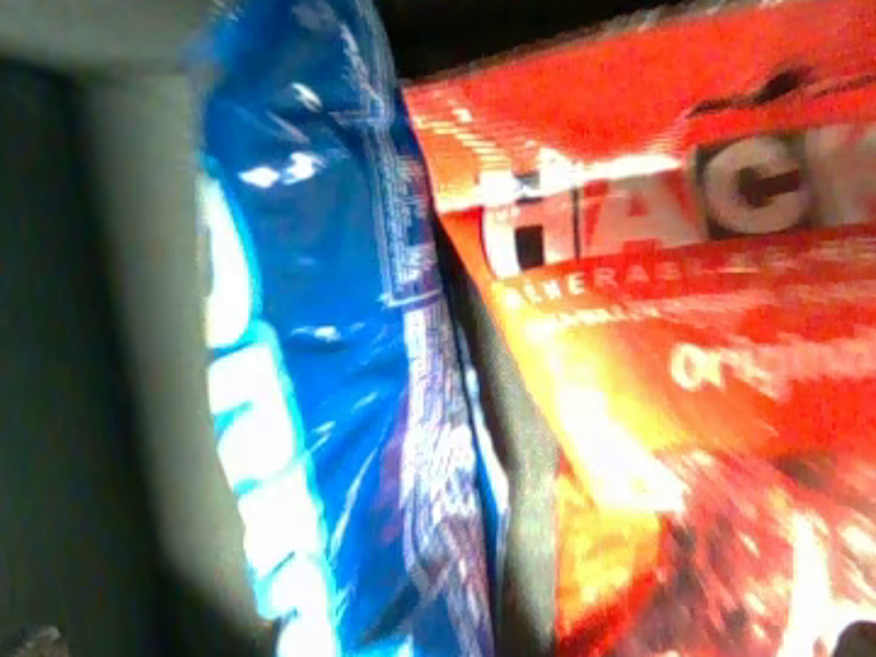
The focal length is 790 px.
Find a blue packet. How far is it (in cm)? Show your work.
Position in the image: (337, 380)
Endpoints: (217, 436), (464, 391)
Span in pixels = √((464 − 217)² + (436 − 391)²) = 251 px
Actual span ≈ 4.8 cm
Distance = focal length × actual span / span in pixels = 790 × 4.8 / 251 = 15.1 cm
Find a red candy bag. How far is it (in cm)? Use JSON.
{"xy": [784, 191], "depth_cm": 12.7}
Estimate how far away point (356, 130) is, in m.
0.13
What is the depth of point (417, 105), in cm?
13.6
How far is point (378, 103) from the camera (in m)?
0.13
